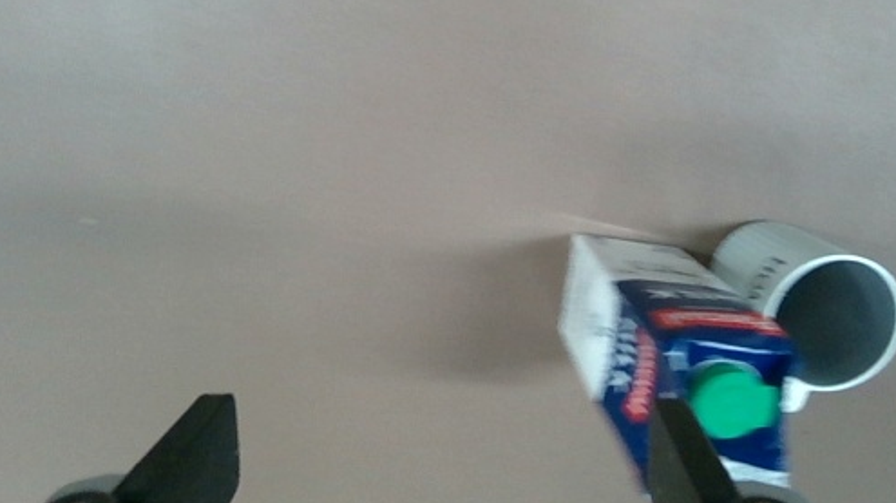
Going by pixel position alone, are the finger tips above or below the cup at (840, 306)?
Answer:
Below.
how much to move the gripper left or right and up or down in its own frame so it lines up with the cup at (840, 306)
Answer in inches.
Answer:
Right 9 in, down 2 in.
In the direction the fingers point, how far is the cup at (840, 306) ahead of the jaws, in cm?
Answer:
28 cm.
